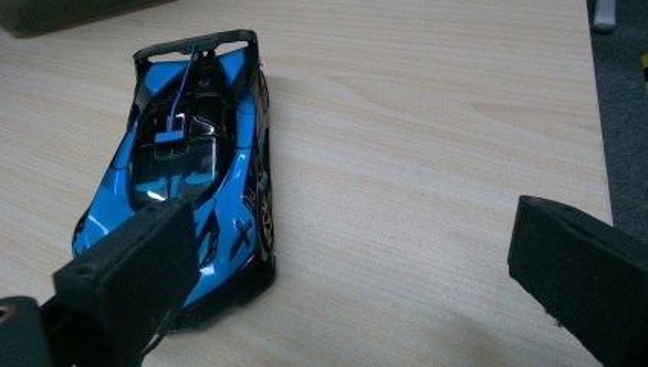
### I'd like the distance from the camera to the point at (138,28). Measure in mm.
Estimated at 286 mm.

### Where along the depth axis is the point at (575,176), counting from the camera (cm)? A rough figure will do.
14 cm, roughly.

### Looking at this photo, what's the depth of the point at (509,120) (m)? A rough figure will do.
Depth: 0.17 m.

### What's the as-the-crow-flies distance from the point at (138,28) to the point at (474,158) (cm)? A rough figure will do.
approx 29 cm

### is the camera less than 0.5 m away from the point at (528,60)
Yep.

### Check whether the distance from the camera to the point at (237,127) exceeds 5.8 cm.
Yep.

